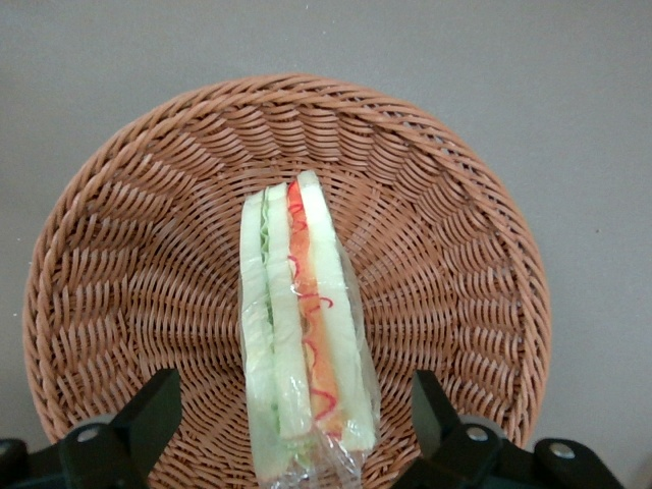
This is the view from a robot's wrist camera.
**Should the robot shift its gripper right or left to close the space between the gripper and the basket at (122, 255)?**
left

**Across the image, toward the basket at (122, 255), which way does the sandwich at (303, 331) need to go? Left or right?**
left

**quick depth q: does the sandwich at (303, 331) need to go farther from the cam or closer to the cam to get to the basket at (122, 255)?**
farther

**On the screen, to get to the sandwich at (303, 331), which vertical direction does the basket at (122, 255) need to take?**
down

